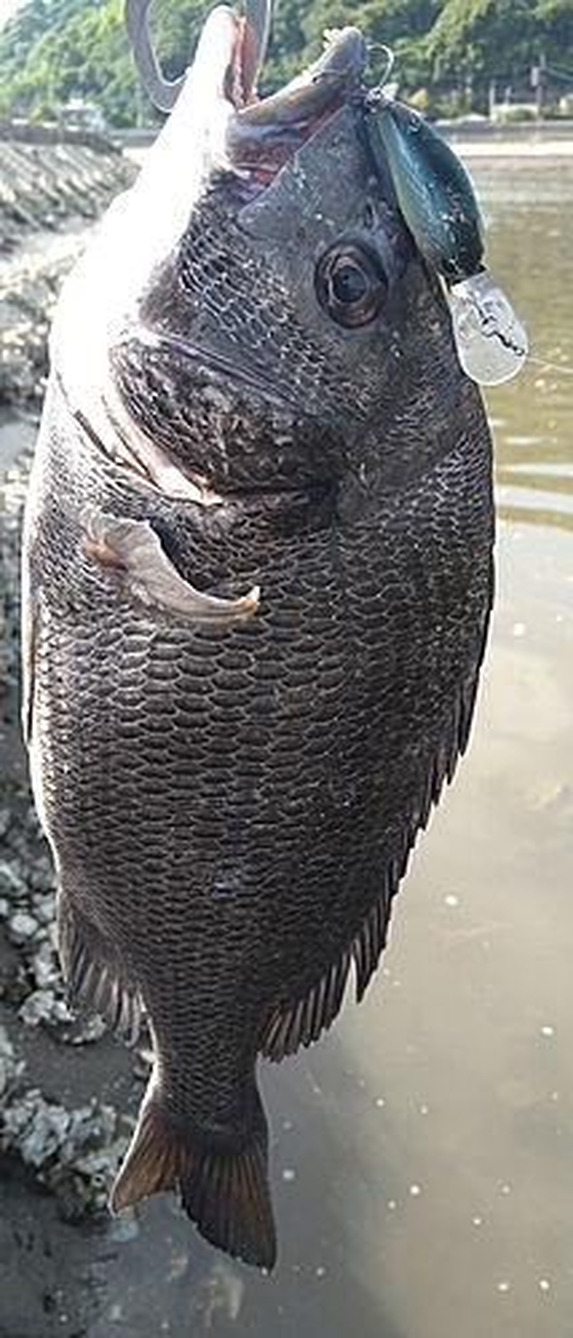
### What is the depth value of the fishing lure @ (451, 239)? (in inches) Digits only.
15.0

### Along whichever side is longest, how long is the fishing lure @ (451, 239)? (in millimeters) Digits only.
75

